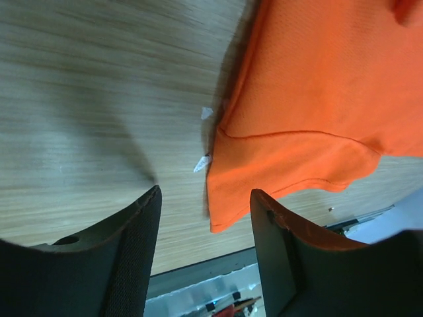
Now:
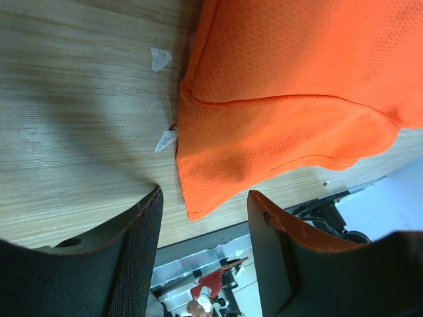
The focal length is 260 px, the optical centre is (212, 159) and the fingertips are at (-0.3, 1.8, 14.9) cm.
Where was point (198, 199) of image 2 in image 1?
[220, 212]
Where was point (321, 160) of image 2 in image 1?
[320, 183]
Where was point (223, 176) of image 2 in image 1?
[240, 193]
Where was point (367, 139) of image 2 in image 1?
[354, 164]
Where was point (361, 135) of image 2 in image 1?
[348, 161]
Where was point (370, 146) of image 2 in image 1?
[358, 170]
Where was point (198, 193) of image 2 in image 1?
[221, 207]
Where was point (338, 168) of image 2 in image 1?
[335, 189]
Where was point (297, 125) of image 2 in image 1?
[295, 154]
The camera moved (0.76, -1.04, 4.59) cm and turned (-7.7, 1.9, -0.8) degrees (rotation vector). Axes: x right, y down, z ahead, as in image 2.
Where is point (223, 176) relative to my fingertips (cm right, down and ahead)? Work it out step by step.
Same point in image 1: (240, 193)
Lens distortion: small
With the camera's turn undone = (240, 193) rotated by (7.7, -1.9, 0.8) degrees = (231, 158)
Shift in y = 158 - 176 = -18 px
Pixels from centre = 158 - 159 = -1 px
Depth = (focal length × move down - pixels from centre × move ahead) / shift = (260 × (-1.04) - (-1) × 4.59) / (-18) = (-270.4 - (-4.59)) / (-18) = -265.81 / (-18) = 14.8 cm
Right of the camera = (x - centre x) × depth / focal length = (223 - 212) × 14.8 / 260 = 0.6 cm
Down from the camera = (y - centre y) × depth / focal length = (176 - 159) × 14.8 / 260 = 1.0 cm
Offset = (right, down, depth) - fingertips = (0.6, 1.0, 14.8) - (-0.3, 1.8, 14.9) = (0.9, -0.8, -0.1) cm
Would the fingertips close on that exact spot? maybe
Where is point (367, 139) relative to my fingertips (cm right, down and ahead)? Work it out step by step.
Same point in image 1: (354, 164)
Lens distortion: small
With the camera's turn undone = (354, 164) rotated by (7.7, -1.9, 0.8) degrees = (344, 131)
Shift in x = 344 - 367 = -23 px
Pixels from centre = 344 - 212 = 132 px
Depth = (focal length × move right - pixels from centre × move ahead) / shift = (260 × 0.76 - 132 × 4.59) / (-23) = (197.6 - 605.88) / (-23) = -408.28 / (-23) = 17.8 cm
Right of the camera ≈ 10.8 cm
Down from the camera ≈ -1.4 cm
Offset = (right, down, depth) - fingertips = (10.8, -1.4, 17.8) - (-0.3, 1.8, 14.9) = (11.1, -3.2, 2.9) cm
Would the fingertips close on that exact spot? no
